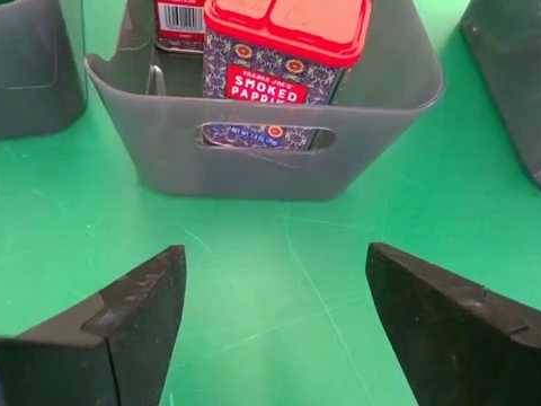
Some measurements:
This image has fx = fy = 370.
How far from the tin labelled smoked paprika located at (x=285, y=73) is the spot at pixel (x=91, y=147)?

About 13.0 centimetres.

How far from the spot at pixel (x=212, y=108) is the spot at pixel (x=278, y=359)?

About 12.3 centimetres.

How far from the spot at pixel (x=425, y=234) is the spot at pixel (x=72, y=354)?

About 22.0 centimetres.

